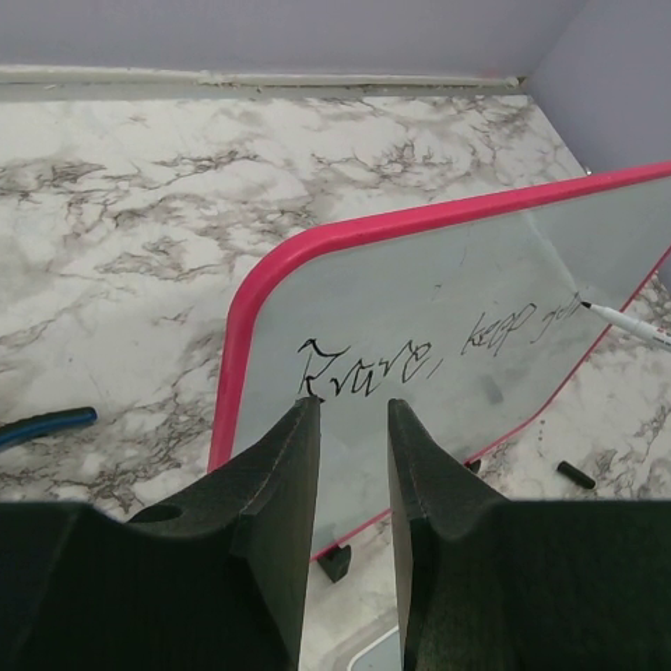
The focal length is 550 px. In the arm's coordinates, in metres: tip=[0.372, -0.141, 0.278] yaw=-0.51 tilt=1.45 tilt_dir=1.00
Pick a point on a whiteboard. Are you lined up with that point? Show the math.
Whiteboard: at (443, 308)
Where the gripper would land if lowered straight down: (187, 568)
Offset right in the picture ≈ 0.047 m
Offset up in the picture ≈ 0.064 m
Picture right, in the arm's axes = (cos(yaw), sin(yaw)) = (cos(-0.51), sin(-0.51)) = (0.873, -0.488)
Picture up, in the arm's axes = (-sin(yaw), cos(yaw)) = (0.488, 0.873)
Move = offset right · picture right + offset up · picture up = 0.047 · (0.873, -0.488) + 0.064 · (0.488, 0.873) = (0.072, 0.033) m
New position = tip + move = (0.372, -0.141) + (0.072, 0.033) = (0.444, -0.108) m
Length of the move = √(0.072² + 0.033²) = 0.079 m
Lined up (within 0.02 m)? 0.079 ≥ 0.02, so no
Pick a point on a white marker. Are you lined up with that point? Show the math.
White marker: at (635, 327)
Where the gripper would land if lowered straight down: (187, 568)
Offset right in the picture ≈ 0.197 m
Offset up in the picture ≈ 0.113 m
Picture right, in the arm's axes = (cos(yaw), sin(yaw)) = (cos(-0.51), sin(-0.51)) = (0.873, -0.488)
Picture up, in the arm's axes = (-sin(yaw), cos(yaw)) = (0.488, 0.873)
Move = offset right · picture right + offset up · picture up = 0.197 · (0.873, -0.488) + 0.113 · (0.488, 0.873) = (0.227, 0.003) m
New position = tip + move = (0.372, -0.141) + (0.227, 0.003) = (0.599, -0.138) m
Length of the move = √(0.227² + 0.003²) = 0.227 m
Lined up (within 0.02 m)? 0.227 ≥ 0.02, so no
